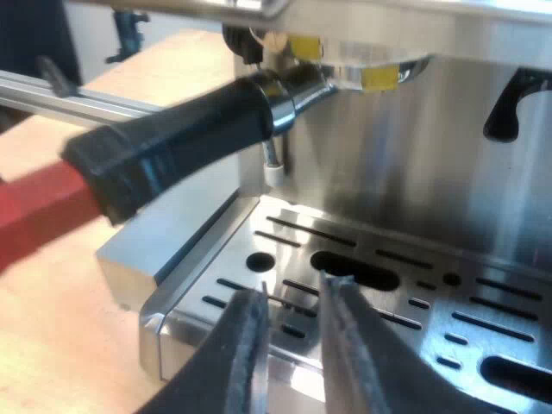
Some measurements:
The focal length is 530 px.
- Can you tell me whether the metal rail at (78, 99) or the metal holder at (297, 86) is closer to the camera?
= metal holder
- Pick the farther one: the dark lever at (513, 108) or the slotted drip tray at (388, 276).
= slotted drip tray
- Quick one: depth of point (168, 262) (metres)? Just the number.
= 0.347
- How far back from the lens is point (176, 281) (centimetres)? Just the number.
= 32.8
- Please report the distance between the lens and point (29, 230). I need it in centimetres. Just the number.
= 19.9
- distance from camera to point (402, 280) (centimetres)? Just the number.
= 31.4
